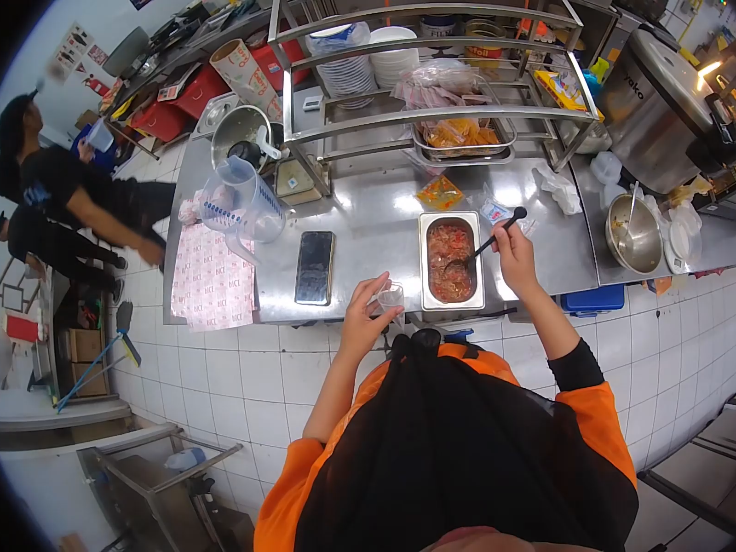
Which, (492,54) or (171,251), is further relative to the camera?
(492,54)

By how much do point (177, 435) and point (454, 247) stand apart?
2.399 metres

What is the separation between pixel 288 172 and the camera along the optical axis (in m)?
0.611

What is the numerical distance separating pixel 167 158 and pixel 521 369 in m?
3.384

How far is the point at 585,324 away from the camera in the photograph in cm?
119.1

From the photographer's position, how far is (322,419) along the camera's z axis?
42.8 centimetres

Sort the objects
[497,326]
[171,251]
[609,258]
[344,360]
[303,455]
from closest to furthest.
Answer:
[303,455]
[344,360]
[609,258]
[171,251]
[497,326]

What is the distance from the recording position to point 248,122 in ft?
1.921

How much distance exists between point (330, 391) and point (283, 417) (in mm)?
1244

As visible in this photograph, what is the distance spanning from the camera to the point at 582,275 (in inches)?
19.90

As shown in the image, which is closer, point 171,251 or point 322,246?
point 322,246

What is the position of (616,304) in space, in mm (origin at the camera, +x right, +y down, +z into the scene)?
(927, 112, 752)

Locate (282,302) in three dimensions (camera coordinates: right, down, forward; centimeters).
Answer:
(-19.4, 5.9, 62.0)

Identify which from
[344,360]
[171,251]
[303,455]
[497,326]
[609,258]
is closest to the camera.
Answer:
[303,455]

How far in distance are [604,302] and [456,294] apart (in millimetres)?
751

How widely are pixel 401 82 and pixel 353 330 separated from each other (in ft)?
1.869

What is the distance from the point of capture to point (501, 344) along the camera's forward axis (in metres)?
1.298

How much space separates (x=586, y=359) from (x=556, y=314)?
0.322ft

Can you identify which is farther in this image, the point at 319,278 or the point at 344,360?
the point at 319,278

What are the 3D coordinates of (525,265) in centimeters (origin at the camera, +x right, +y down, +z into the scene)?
(23.4, -1.6, 37.4)

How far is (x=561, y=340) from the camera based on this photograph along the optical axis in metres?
0.357

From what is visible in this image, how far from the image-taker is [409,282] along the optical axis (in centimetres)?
60.4

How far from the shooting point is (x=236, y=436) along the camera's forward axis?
59.15 inches
